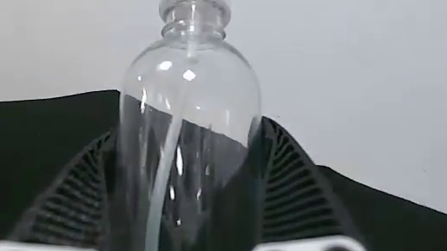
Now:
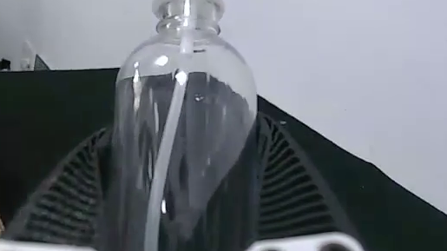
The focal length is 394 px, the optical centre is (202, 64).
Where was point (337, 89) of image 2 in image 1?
[274, 94]
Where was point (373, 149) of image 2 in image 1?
[332, 157]
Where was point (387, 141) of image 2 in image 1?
[346, 142]
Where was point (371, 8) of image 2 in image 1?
out of view
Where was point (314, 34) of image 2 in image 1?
[236, 35]
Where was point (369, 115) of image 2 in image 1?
[317, 115]
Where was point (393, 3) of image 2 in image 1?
out of view
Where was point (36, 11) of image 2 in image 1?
out of view
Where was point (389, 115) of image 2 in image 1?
[341, 108]
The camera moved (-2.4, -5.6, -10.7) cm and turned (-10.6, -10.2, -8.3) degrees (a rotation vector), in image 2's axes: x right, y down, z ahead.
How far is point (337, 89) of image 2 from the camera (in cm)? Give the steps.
In image 1: (274, 94)
Lens distortion: small
With the camera's turn undone = (274, 94) rotated by (10.6, 10.2, 8.3) degrees = (350, 37)
Parallax in y = 37 − 89 = -52 px
Pixels from centre = 37 − 64 = -27 px
Depth = (focal length × move down − pixels from centre × move ahead) ÷ parallax = (394 × (-5.6) − (-27) × (-10.7)) ÷ (-52) = (-2206.4 − 288.9) ÷ (-52) = -2495.3 ÷ (-52) = 48.0 cm
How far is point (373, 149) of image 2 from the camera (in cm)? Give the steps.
In image 1: (332, 157)
Lens distortion: small
With the camera's turn undone = (332, 157) rotated by (10.6, 10.2, 8.3) degrees = (399, 110)
Parallax in y = 110 − 149 = -39 px
Pixels from centre = 110 − 64 = 46 px
Depth = (focal length × move down − pixels from centre × move ahead) ÷ parallax = (394 × (-5.6) − 46 × (-10.7)) ÷ (-39) = (-2206.4 − (-492.2)) ÷ (-39) = -1714.2 ÷ (-39) = 44.0 cm
